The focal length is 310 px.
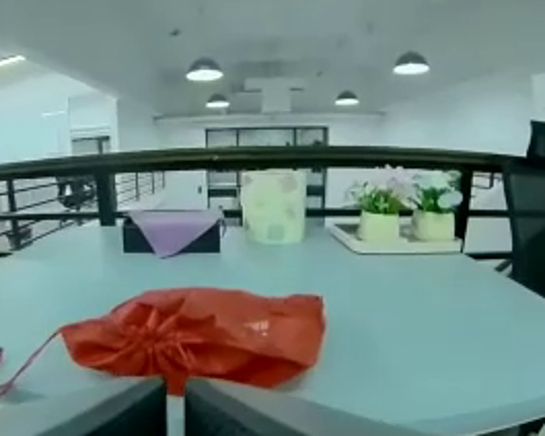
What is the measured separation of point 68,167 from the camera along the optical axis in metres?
0.98

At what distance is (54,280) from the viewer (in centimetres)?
50.7

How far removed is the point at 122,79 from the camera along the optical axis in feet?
14.07

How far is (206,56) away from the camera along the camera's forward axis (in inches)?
199.54

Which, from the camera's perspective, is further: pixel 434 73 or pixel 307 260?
pixel 434 73

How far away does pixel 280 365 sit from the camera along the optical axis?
25.6 cm

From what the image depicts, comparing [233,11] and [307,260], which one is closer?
[307,260]

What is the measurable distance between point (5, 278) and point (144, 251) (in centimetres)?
33.1

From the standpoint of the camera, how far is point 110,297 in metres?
0.47

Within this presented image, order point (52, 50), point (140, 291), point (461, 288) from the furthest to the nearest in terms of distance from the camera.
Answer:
point (52, 50), point (461, 288), point (140, 291)

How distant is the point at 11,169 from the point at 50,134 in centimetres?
478.1

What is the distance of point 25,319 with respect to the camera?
1.157ft

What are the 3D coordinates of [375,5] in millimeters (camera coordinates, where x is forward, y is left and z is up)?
(4132, -1623, 3016)

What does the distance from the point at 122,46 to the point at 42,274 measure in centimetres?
456.1

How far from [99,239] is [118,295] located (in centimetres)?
41.6

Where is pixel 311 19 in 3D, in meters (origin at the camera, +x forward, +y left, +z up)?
(4.477, -0.728, 3.015)

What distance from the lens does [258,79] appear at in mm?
6122

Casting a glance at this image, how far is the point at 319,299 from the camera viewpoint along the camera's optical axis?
43.1cm

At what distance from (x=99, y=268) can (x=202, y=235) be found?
25.0 cm

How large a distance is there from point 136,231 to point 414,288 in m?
0.61

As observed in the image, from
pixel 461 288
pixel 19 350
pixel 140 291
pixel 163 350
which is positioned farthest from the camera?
pixel 461 288

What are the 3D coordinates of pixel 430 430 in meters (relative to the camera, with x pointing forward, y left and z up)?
(0.269, -0.167, -0.201)

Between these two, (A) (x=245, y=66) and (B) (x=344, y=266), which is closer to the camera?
(B) (x=344, y=266)
